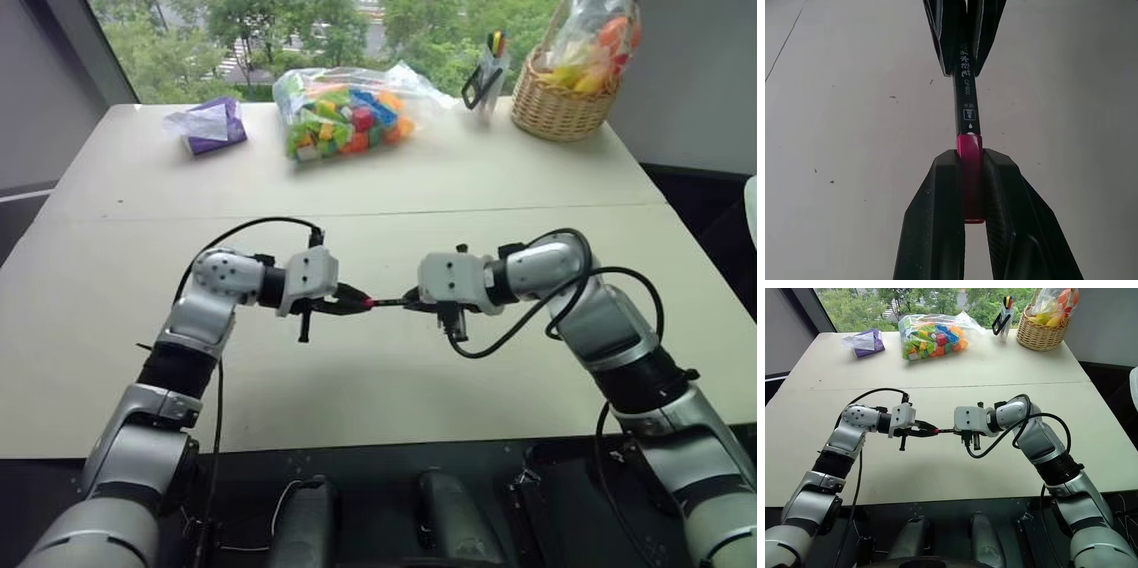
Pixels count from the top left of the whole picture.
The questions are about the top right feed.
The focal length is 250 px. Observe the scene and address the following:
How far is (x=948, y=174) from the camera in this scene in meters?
0.073

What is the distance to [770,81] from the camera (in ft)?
0.959

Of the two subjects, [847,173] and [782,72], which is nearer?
[847,173]

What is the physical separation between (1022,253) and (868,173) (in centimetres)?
14.7

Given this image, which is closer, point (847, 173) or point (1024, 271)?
point (1024, 271)

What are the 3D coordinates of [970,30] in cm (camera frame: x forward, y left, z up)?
(11.6, -0.9, 5.1)

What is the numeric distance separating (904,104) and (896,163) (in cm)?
5.8

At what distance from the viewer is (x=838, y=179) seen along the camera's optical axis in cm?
18.7

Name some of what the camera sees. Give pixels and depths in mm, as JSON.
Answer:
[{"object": "tiny red-pink cylindrical plastic cap", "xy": [969, 149], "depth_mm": 93}]

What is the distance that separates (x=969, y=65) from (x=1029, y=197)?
6.7 cm

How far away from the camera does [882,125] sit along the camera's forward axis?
0.687ft

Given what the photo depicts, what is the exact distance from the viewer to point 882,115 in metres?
0.216

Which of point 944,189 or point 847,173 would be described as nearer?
point 944,189

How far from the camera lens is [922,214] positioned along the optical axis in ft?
0.214

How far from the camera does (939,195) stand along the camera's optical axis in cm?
6.6

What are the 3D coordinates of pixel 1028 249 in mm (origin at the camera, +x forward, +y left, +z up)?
(60, -18, -26)

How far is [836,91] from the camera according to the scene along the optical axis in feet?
0.822

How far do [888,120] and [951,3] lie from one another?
12.5 centimetres
